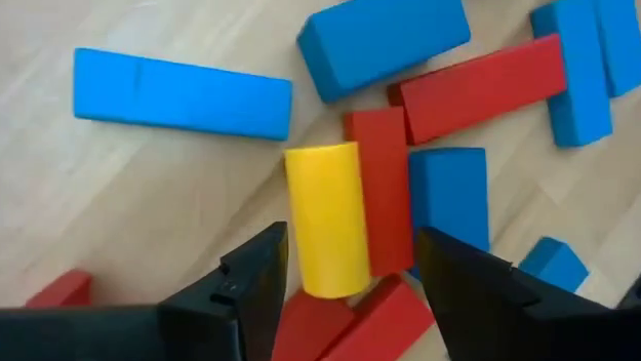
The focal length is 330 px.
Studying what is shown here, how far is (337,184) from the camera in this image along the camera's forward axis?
0.413 ft

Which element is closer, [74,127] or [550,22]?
[74,127]

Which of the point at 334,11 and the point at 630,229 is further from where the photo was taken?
the point at 630,229

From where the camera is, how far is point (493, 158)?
0.581 feet

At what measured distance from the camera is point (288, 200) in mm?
152

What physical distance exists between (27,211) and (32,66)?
0.179 feet

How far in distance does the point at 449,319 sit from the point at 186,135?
117 mm

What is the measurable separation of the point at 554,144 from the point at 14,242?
0.26 metres

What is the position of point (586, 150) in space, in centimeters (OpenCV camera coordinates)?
(15.7, -1.8, 19.3)

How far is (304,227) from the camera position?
0.13m

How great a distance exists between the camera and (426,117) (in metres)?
0.15

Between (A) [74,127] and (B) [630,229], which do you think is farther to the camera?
(B) [630,229]

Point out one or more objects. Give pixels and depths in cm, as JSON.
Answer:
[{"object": "yellow block", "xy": [326, 216], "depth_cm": 12.7}, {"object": "red block", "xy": [385, 182], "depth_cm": 14.4}]

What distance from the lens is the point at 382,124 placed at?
141mm

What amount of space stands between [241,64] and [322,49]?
0.04 m

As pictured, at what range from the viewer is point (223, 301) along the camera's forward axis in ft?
0.20

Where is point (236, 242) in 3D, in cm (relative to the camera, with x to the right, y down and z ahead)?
(-3.7, 2.8, 14.8)

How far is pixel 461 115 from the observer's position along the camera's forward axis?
0.493ft
